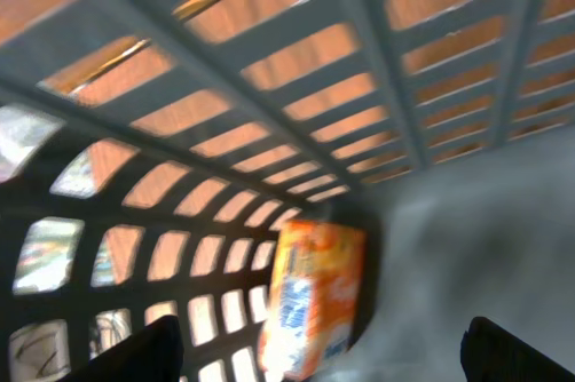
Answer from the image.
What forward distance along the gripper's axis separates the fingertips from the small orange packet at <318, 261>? 0.079 m
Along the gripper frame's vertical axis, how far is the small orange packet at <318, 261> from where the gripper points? down 0.031 m
